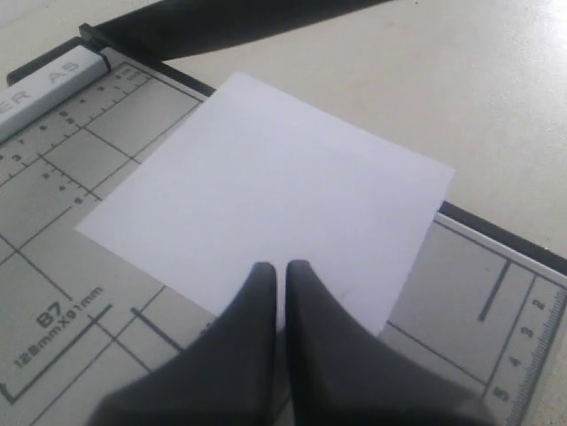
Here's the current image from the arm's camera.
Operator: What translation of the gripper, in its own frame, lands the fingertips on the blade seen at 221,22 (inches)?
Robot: left: 1.0, then up: 2.9, then forward: 3.0
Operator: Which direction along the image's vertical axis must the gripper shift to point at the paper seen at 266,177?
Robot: up
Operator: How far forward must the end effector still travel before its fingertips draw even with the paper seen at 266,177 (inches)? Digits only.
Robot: 2.6
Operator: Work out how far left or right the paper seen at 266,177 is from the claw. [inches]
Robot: left: 0.3
